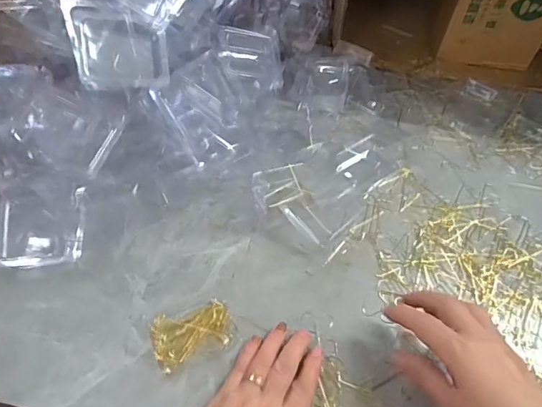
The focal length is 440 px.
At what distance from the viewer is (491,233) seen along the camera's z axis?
1.670 feet

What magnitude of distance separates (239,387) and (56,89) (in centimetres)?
34.9

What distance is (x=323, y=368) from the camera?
0.399 m

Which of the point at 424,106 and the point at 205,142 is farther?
the point at 424,106

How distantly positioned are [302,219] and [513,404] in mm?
261

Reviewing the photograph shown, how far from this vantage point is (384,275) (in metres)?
0.461

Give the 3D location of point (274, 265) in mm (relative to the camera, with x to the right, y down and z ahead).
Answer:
(4, 65, 462)

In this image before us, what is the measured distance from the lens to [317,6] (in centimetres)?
63.4

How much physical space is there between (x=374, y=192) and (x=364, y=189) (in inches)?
0.50

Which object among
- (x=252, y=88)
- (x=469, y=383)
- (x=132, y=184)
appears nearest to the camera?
(x=469, y=383)

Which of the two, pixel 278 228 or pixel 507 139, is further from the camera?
pixel 507 139

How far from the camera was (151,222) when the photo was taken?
0.480 m

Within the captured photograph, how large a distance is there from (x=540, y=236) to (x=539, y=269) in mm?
50

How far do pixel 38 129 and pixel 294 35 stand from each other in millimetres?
369

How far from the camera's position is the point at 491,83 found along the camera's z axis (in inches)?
29.45

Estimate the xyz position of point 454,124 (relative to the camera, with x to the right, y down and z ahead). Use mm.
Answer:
(265, -115, 633)

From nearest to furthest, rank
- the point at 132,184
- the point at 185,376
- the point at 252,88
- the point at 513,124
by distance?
the point at 185,376, the point at 132,184, the point at 252,88, the point at 513,124

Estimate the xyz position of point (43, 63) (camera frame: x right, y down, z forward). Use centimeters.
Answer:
(-26.7, -16.5, 50.2)

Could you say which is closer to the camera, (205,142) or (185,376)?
(185,376)

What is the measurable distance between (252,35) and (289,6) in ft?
0.346

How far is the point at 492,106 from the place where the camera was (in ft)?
2.086

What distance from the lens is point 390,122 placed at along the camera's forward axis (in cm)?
61.0

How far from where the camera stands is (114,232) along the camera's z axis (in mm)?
465
